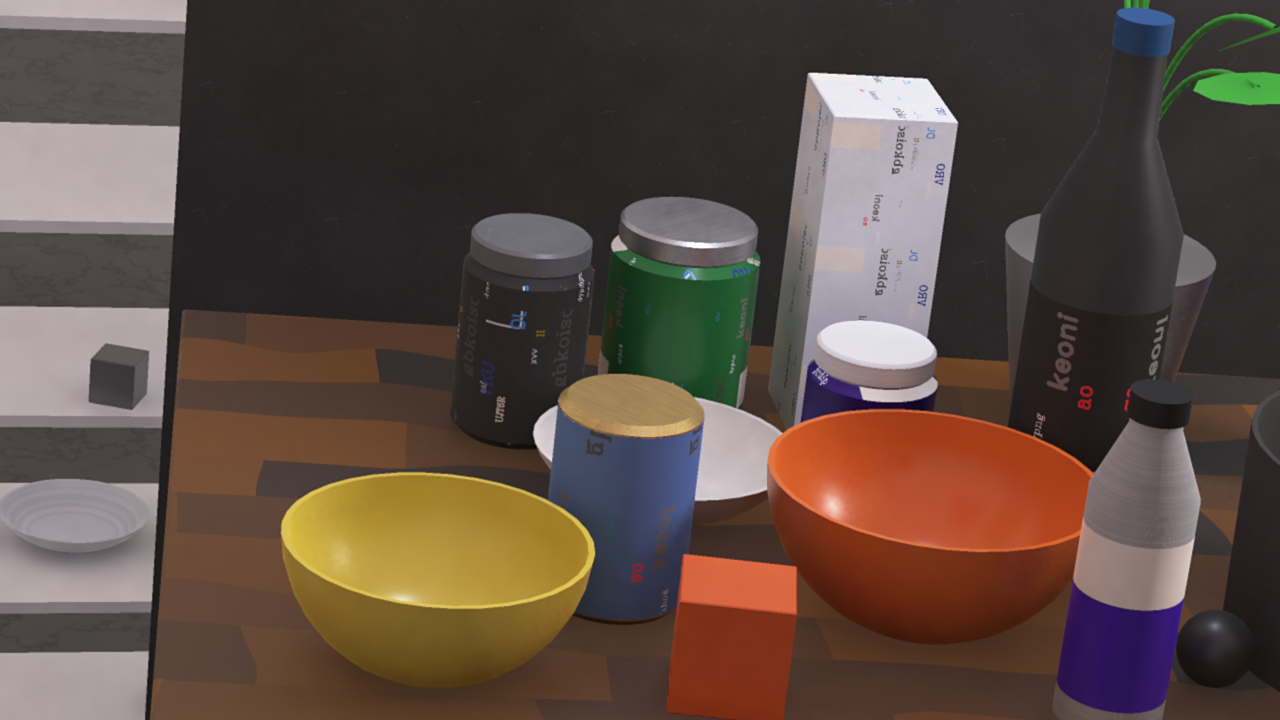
true distance the block at <732, 639> to the spot at pixel <1146, 502> - 0.2 m.
true distance the jar at <520, 325> to the bottle at <1131, 565> - 0.4 m.
true distance the bowl at <435, 564> to the spot at pixel <982, 525> - 0.3 m.
true distance the spot at pixel <893, 147> to the spot at pixel <819, 444> - 0.2 m.
true distance the spot at pixel <669, 407> to the spot at pixel <1064, 373> - 0.2 m.
depth of the bowl at <435, 564> - 1.8 m.
